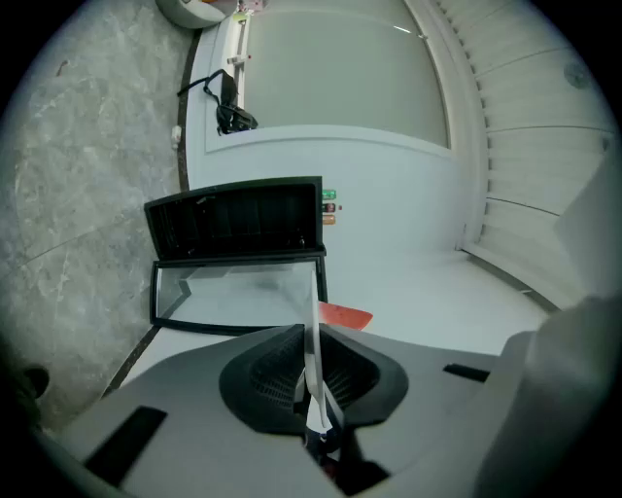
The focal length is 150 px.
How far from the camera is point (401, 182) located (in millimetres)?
894

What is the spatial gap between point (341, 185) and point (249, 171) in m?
0.612

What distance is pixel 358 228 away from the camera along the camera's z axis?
998 mm

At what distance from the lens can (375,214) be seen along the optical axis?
0.968 m

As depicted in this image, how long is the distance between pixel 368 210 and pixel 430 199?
1.780 ft

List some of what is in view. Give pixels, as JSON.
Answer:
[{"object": "watermelon slice", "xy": [343, 314]}, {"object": "fridge", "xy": [233, 225]}, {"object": "plate", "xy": [314, 360]}]

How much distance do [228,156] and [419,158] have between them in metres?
1.345

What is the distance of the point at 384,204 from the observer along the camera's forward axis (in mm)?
947

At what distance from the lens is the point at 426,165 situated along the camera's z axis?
2.787 feet

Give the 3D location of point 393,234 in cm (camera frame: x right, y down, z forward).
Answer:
(61.0, -11.3, 102.2)

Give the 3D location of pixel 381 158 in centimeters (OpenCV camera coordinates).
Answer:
(46.6, -61.9, 84.1)

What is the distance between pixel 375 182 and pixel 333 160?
31.5cm

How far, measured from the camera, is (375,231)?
1008mm

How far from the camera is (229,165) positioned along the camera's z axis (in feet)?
2.725

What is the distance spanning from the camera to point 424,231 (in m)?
1.016
